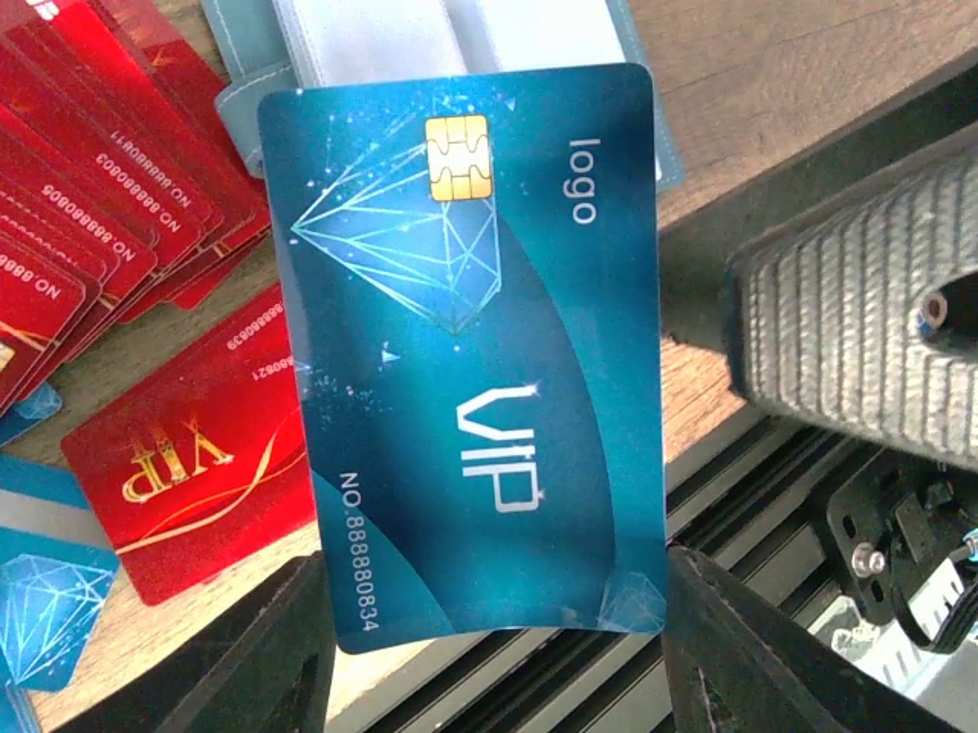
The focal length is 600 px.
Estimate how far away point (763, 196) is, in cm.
9.0
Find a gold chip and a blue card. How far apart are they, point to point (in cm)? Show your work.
Gold chip: at (460, 156), depth ≈ 8.2 cm
Blue card: at (463, 220), depth ≈ 8.3 cm
Difference across the image ≈ 0.8 cm
Depth difference = 8.3 - 8.2 = 0.1 cm
Straight-line distance = √(difference across the image² + depth difference²) = √(0.8² + 0.1²) = 0.8 cm
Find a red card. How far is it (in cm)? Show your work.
Location: (191, 466)
Edges: (166, 365), (266, 544)
Apparent size = √((266 - 166)² + (544 - 365)²) = 205 px
Real size ≈ 6.0 cm
Depth = focal length × real size / apparent size = 600 × 6.0 / 205 = 17.6 cm
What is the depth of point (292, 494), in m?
0.184
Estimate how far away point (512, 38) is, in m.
0.212
